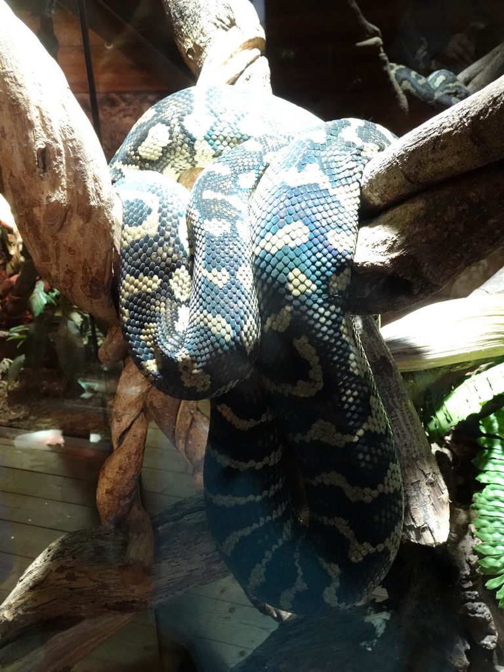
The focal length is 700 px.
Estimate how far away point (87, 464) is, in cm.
68.4
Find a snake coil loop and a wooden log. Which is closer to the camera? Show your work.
Snake coil loop: at (264, 333), depth: about 46.0 cm
Wooden log: at (409, 447), depth: about 55.3 cm
Depths: 46.0 < 55.3
Closer to the camera: snake coil loop
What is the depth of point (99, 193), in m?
0.436
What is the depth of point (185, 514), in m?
0.587
